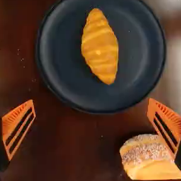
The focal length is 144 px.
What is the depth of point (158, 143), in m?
0.250
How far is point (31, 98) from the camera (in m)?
0.287
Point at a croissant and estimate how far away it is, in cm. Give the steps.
Position in the image: (100, 47)
Endpoints: (99, 10), (99, 79)
Size in the image = 79 - 10 = 69 px
True size ≈ 13.2 cm
Distance = focal length × true size / size in the image = 144 × 13.2 / 69 = 27.5 cm
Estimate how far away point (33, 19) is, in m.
0.296
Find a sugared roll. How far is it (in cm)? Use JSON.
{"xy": [148, 155], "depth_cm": 23.8}
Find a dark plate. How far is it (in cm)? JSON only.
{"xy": [58, 53], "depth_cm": 28.9}
